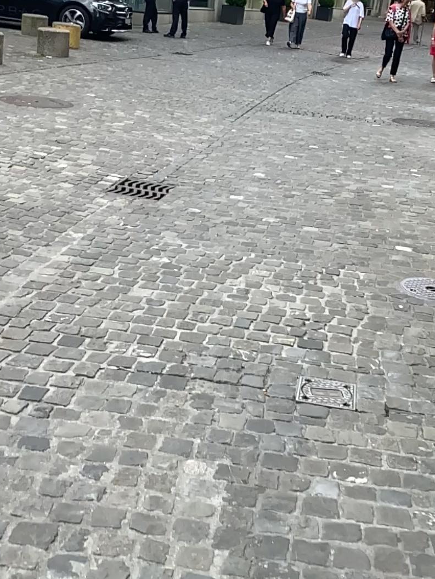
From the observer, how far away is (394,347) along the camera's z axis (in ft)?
11.8

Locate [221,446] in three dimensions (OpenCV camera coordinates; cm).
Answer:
(1, 47, 270)

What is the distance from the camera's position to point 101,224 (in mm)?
4932

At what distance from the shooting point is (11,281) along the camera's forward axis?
389 cm

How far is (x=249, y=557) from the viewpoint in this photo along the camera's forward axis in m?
2.19

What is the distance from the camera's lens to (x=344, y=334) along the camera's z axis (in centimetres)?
368

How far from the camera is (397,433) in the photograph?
2.87 meters

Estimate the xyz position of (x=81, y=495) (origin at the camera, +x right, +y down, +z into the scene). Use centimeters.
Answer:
(-36, 54, 236)

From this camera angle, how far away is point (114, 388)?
118 inches

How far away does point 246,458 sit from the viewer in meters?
2.64

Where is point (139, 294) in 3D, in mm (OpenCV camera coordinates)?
(-349, 19, 3918)

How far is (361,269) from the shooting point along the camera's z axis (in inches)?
181
